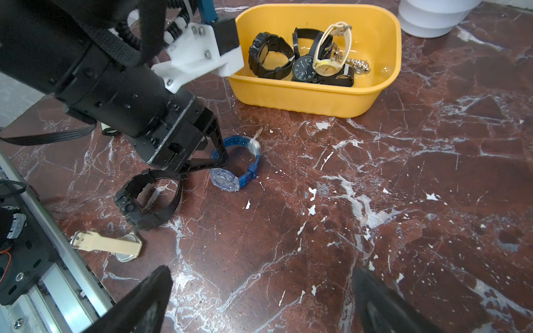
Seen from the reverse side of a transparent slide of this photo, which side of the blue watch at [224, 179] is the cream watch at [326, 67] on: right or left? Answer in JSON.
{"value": "left"}
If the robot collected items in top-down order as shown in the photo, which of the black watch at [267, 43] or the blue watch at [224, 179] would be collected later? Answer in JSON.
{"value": "the blue watch"}
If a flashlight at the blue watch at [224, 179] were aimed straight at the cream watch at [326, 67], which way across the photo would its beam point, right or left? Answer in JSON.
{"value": "right"}
